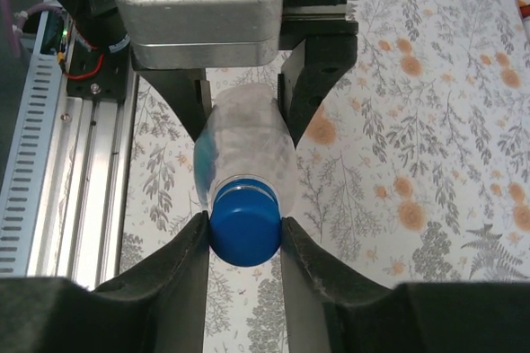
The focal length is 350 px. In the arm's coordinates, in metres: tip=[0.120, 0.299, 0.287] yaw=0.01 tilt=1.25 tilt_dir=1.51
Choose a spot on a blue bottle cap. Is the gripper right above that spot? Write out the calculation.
Blue bottle cap: pixel (244, 222)
Going straight down, the gripper lands at: (246, 223)
Offset right in the image ≈ -0.003 m
Offset up in the image ≈ -0.003 m
Image right, in the arm's axes = (cos(yaw), sin(yaw)) = (cos(0.01), sin(0.01)) = (1.000, 0.010)
Image up, in the arm's axes = (-sin(yaw), cos(yaw)) = (-0.010, 1.000)
Move = offset right × image right + offset up × image up = -0.003 × (1.000, 0.010) + (-0.003) × (-0.010, 1.000) = (-0.003, -0.003) m
New position = tip + move = (0.120, 0.299) + (-0.003, -0.003) = (0.117, 0.296) m
Length of the move = √((-0.003)² + (-0.003)²) = 0.004 m
Lined up (within 0.02 m)? 0.004 < 0.02, so yes
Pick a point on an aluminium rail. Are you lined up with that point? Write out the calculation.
Aluminium rail: pixel (69, 180)
Going straight down, the gripper lands at: (246, 223)
Offset right in the image ≈ -0.154 m
Offset up in the image ≈ 0.110 m
Image right, in the arm's axes = (cos(yaw), sin(yaw)) = (cos(0.01), sin(0.01)) = (1.000, 0.010)
Image up, in the arm's axes = (-sin(yaw), cos(yaw)) = (-0.010, 1.000)
Move = offset right × image right + offset up × image up = -0.154 × (1.000, 0.010) + 0.110 × (-0.010, 1.000) = (-0.155, 0.108) m
New position = tip + move = (0.120, 0.299) + (-0.155, 0.108) = (-0.035, 0.407) m
Length of the move = √((-0.155)² + 0.108²) = 0.189 m
Lined up (within 0.02 m)? 0.189 ≥ 0.02, so no
